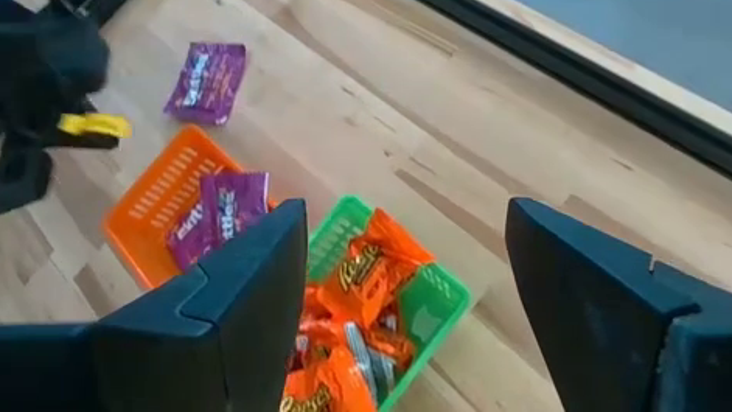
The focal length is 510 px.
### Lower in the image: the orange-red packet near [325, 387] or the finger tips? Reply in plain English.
In the image, the orange-red packet near [325, 387] appears lower than the finger tips.

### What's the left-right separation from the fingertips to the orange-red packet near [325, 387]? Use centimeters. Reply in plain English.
My estimate is 3.9 centimetres to the left.

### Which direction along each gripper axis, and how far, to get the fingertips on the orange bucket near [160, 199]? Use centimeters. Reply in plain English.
Using the gripper's own axes, the move from the fingertips to the orange bucket near [160, 199] is 19.5 centimetres to the left, 15.2 centimetres down and 29.7 centimetres forward.

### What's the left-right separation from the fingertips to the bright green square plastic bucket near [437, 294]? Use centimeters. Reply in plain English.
My estimate is 3.4 centimetres to the right.

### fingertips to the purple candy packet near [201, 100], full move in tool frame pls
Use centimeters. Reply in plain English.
Move the gripper 18.0 centimetres to the left, 8.8 centimetres down and 38.5 centimetres forward.

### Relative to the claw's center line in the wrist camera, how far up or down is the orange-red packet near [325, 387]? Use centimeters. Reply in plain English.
20.1 centimetres down.

